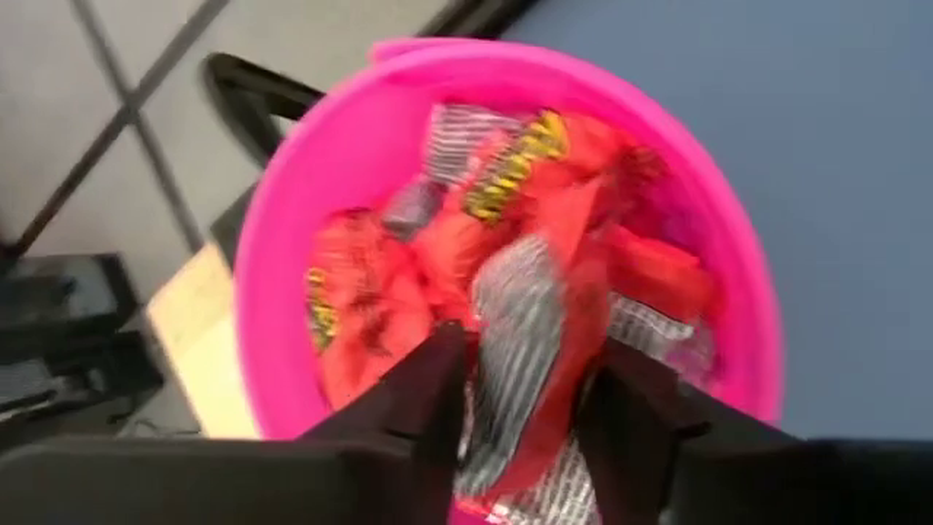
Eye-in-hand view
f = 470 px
> Q: lateral offset of the red-and-silver candy at [532, 343] from the end effector's fingertips.
Right: 1 millimetre
> How big a vertical shift, in the gripper's own frame, aims the gripper at the red-and-silver candy at [532, 343]?
Up: 14 millimetres
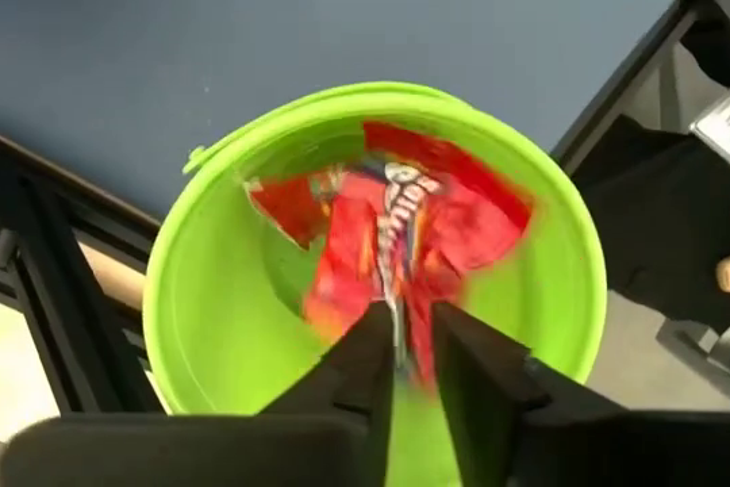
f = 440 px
> Q: lateral offset of the lime green basket at [237, 319] from the end effector's fingertips.
[1] right: 61 millimetres [2] left: 61 millimetres
[2]
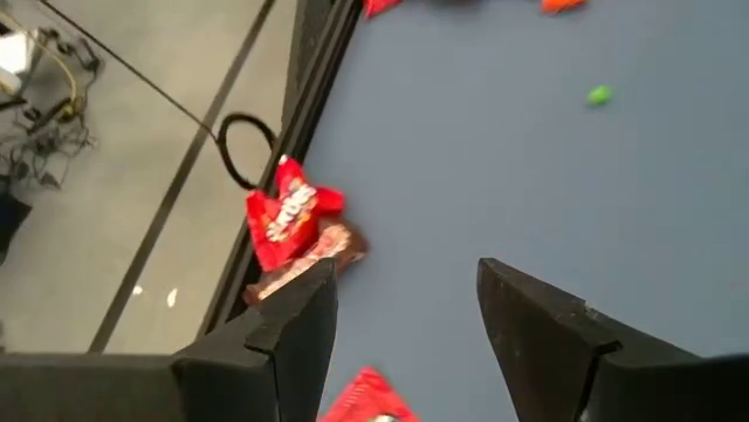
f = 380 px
> Q: lateral offset of the red candy at [369, 402] from the end effector's fingertips.
Left: 15 millimetres
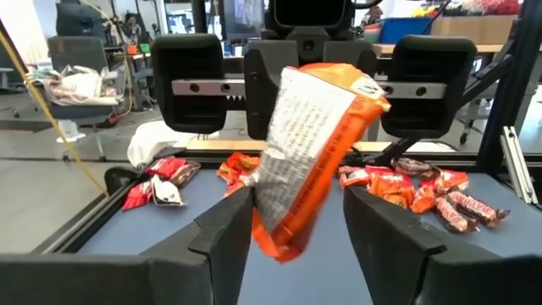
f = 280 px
> Q: lateral offset of the orange-and-silver wrapped candy at [313, 152] from the end effector's fingertips.
Right: 4 millimetres
